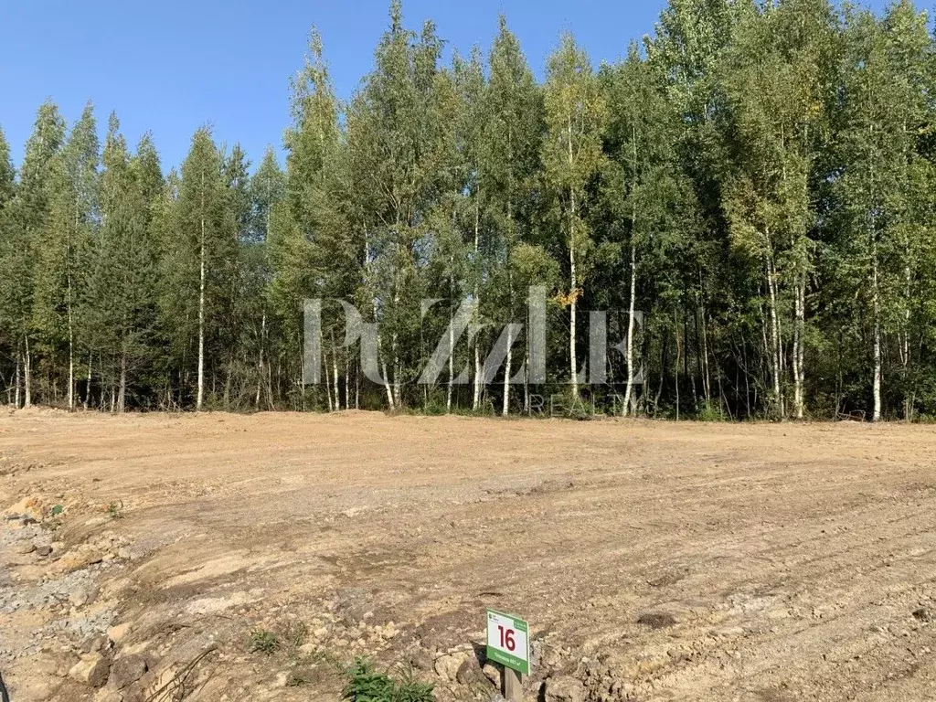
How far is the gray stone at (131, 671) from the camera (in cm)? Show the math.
Endpoints: (108, 680), (147, 662)
Actual span ≈ 27.5 cm
Span in the image = √((147 - 108)² + (680 - 662)²) = 43 px
Focal length ≈ 640 px
Distance from the camera = focal length · actual span / span in the image = 640 · 27.5 / 43 = 409.3 cm
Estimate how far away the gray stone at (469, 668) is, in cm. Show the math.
Endpoints: (457, 681), (488, 681)
Actual span ≈ 17.9 cm
Span in the image = 488 - 457 = 31 px
Distance from the camera = focal length · actual span / span in the image = 640 · 17.9 / 31 = 369.5 cm
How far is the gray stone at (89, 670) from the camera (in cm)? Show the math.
Endpoints: (69, 670), (109, 670)
Actual span ≈ 27.0 cm
Span in the image = 109 - 69 = 40 px
Distance from the camera = focal length · actual span / span in the image = 640 · 27.0 / 40 = 432.0 cm
